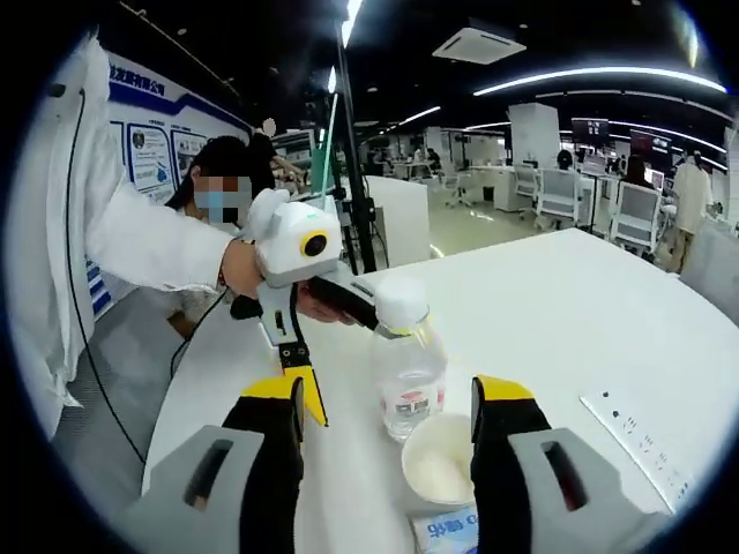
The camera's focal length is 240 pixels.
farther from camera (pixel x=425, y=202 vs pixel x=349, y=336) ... pixel x=425, y=202
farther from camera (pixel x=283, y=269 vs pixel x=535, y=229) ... pixel x=535, y=229
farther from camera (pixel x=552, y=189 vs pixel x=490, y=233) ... pixel x=490, y=233
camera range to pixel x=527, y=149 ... 4.3 meters
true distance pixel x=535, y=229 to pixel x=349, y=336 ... 3.4 meters
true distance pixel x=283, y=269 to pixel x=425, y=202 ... 1.9 meters
